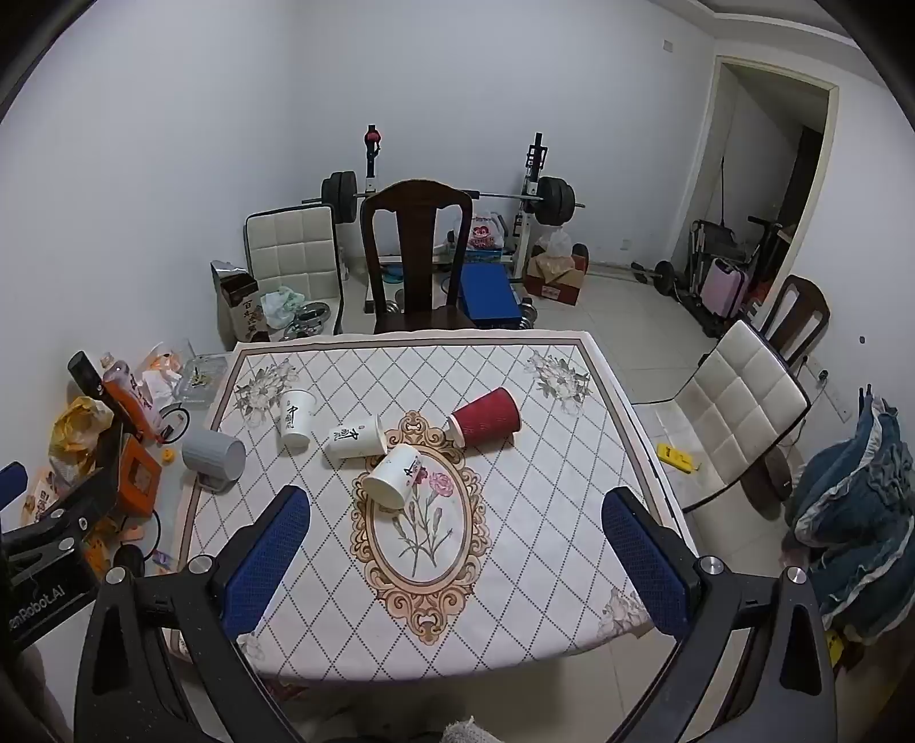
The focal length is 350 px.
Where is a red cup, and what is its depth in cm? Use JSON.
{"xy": [487, 419], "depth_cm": 59.1}
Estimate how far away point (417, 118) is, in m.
1.697
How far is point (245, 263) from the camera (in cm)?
126.0
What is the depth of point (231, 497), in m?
0.509
